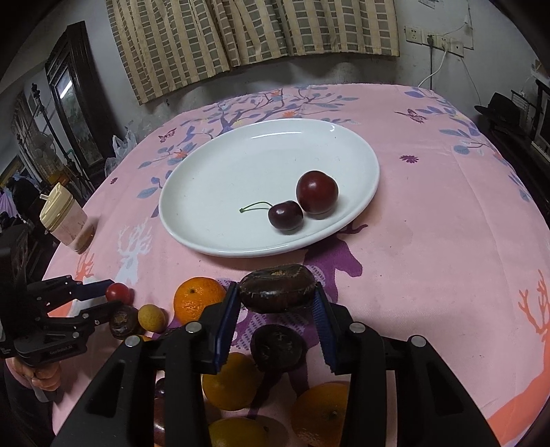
(1) Depth reading at the spot at pixel (310, 405)? No need to be exact.
Solution: Roughly 3 inches
(2) Depth reading at the spot at pixel (299, 140)? No need to be exact.
Solution: Roughly 11 inches
(3) Depth reading at the spot at pixel (116, 266)? No need to be exact.
Solution: Roughly 9 inches
